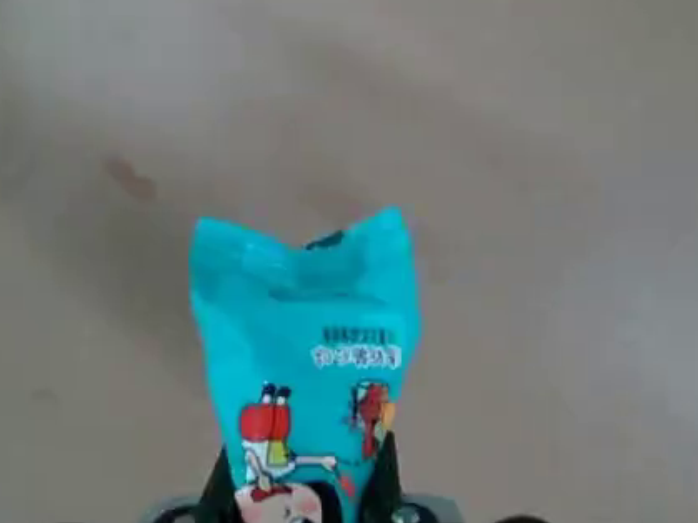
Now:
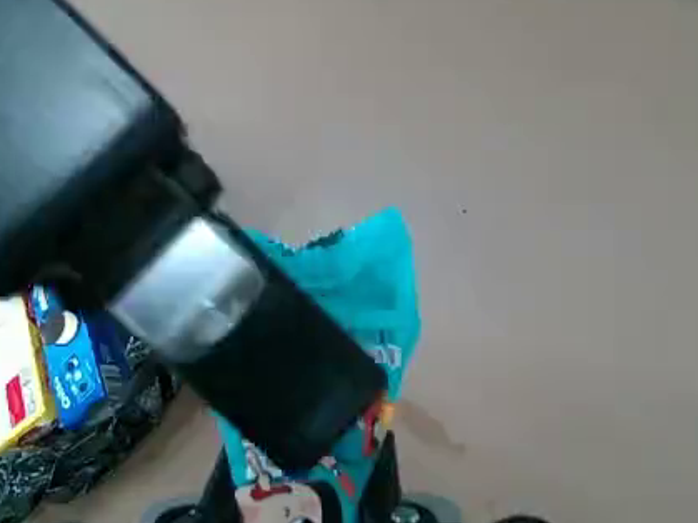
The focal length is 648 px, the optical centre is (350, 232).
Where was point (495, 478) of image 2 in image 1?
[192, 222]
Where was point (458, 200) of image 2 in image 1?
out of view
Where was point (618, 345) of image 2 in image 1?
[309, 101]
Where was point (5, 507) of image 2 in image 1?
out of view
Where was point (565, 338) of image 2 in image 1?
[264, 95]
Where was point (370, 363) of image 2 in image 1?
moved
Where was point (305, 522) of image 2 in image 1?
moved
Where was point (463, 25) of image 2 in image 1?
out of view
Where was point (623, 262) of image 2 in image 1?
[323, 24]
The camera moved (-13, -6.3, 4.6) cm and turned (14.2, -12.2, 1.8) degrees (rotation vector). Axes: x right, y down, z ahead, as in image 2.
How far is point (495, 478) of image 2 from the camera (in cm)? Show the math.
Same point in image 1: (192, 222)
Lens distortion: small
With the camera's turn undone = (192, 222) rotated by (-14.2, 12.2, -1.8) degrees = (334, 387)
Disparity in x = 334 - 495 = -161 px
Pixels from centre = 334 - 350 = -16 px
Depth = (focal length * move right - pixels from centre * move ahead) / disparity = (648 * (-13) - (-16) * 4.6) / (-161) = (-8424 - (-73.6)) / (-161) = -8350.4 / (-161) = 51.9 cm
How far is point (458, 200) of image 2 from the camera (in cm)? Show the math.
Same point in image 1: out of view, so can't triangulate
Depth ≈ 60.3 cm
